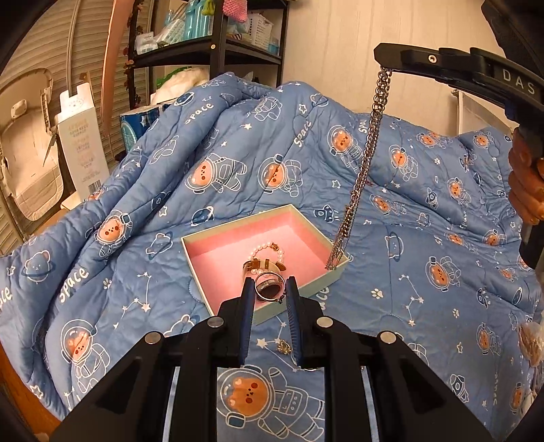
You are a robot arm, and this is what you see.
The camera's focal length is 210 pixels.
camera depth of the spot at (287, 372): 20.1cm
d(the spot at (344, 71), the spot at (239, 274)): 132.3cm
straight-line distance the spot at (208, 193) to the spot at (408, 225): 47.1cm
viewer distance to the spot at (408, 225): 44.4cm
closest between the spot at (148, 238) and the spot at (201, 217): The spot at (148, 238)
depth reading for the spot at (239, 274): 30.6cm
the spot at (208, 193) depth (from camera): 37.0cm
estimated depth of the spot at (344, 71): 95.4cm
